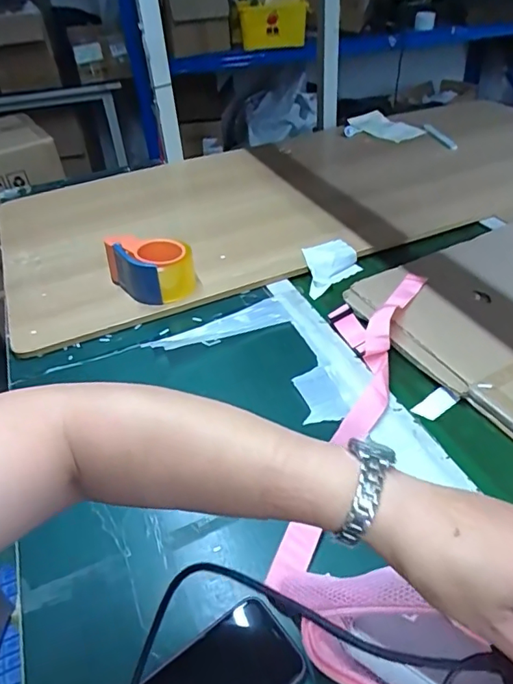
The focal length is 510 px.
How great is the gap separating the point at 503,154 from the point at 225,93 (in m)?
1.681

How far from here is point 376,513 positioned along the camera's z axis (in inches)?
10.82

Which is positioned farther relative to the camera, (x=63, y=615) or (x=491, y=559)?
(x=63, y=615)

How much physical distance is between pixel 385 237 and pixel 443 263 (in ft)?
0.487

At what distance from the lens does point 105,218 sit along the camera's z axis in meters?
1.144

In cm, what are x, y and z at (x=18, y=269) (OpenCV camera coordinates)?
(-44.6, -13.6, 95.6)

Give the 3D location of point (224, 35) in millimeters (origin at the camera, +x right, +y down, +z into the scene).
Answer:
(-141, -1347, 2241)

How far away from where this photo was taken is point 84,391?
1.093ft

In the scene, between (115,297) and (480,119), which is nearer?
(115,297)

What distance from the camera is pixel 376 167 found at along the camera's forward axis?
46.50 inches

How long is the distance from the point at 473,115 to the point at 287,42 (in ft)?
3.900

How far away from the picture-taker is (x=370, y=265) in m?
0.867

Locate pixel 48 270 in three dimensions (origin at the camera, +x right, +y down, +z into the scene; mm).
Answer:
(-390, -134, 955)

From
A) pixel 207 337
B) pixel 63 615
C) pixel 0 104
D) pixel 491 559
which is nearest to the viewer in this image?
pixel 491 559

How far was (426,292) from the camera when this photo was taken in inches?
30.01

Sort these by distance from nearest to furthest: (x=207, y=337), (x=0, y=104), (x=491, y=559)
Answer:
(x=491, y=559) < (x=207, y=337) < (x=0, y=104)

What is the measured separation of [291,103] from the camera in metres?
2.340

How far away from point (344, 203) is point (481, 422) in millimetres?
601

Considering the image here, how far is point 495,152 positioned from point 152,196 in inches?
31.20

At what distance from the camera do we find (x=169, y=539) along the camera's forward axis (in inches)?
19.82

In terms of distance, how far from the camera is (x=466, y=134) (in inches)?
49.65

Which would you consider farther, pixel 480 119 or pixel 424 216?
pixel 480 119

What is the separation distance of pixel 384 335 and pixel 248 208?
1.655 feet
